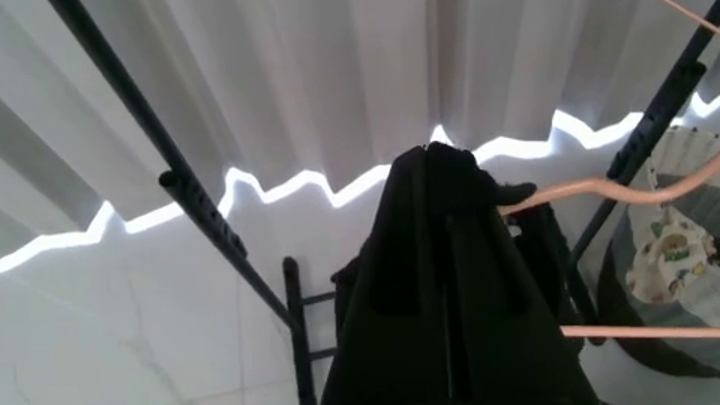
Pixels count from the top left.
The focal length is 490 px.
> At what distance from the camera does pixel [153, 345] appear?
49.3 inches
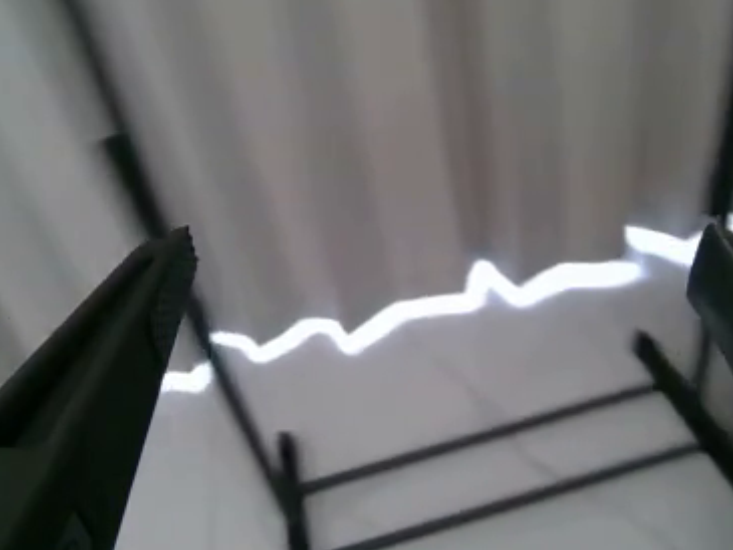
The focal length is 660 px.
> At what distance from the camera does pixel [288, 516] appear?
41.3 inches
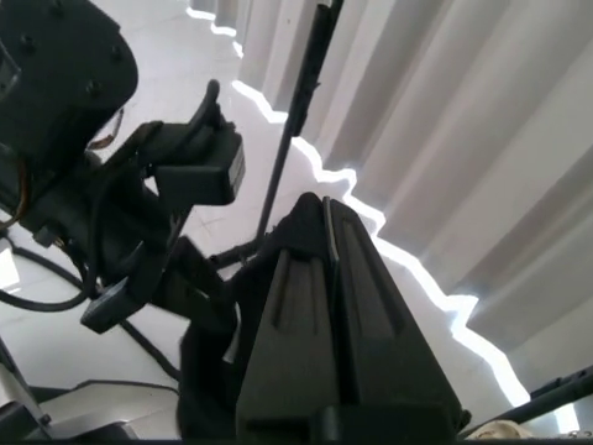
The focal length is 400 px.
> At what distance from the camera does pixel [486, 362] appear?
45.3 inches
